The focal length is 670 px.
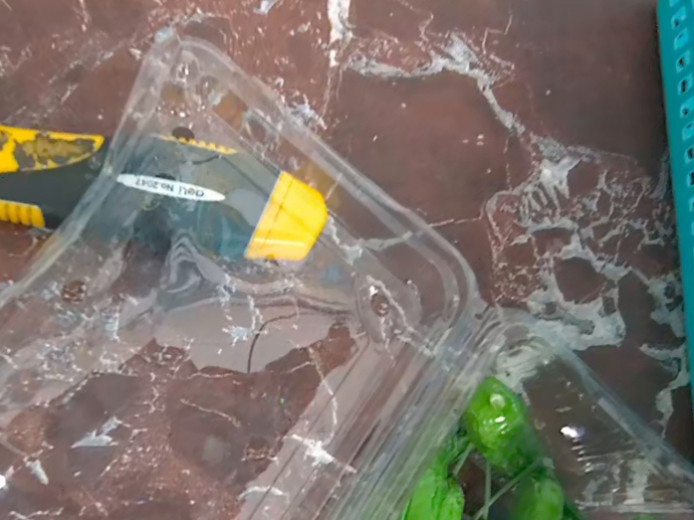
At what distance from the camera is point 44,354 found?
213mm

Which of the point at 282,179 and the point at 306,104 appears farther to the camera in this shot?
the point at 306,104

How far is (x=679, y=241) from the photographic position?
337 millimetres

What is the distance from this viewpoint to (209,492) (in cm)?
22.3

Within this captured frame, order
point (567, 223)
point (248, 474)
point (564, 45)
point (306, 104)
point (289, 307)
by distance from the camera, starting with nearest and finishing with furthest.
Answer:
point (248, 474), point (289, 307), point (306, 104), point (567, 223), point (564, 45)

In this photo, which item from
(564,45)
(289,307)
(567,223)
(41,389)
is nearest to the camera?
(41,389)

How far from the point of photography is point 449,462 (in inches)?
9.39

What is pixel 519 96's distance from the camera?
32.7 cm

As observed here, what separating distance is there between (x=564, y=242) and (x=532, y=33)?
95mm

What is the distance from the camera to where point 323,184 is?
27.4cm

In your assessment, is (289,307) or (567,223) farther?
(567,223)

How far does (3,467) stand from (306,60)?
0.615 ft

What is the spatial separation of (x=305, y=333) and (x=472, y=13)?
16.6 cm

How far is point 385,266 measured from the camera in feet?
0.903

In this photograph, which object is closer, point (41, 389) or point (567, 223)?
point (41, 389)

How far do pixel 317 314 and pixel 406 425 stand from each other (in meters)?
0.054

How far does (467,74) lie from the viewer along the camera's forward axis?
319 mm

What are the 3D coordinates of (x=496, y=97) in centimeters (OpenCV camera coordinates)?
(6.4, -6.6, 32.2)

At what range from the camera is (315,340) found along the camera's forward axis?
254 mm

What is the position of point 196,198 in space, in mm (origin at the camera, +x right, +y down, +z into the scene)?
(-52, -19, 227)

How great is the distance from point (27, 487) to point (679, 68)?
33.1 cm

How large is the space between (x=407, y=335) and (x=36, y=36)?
175 millimetres

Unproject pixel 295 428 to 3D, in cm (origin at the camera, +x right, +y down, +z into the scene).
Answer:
(-2.0, 5.9, 24.2)
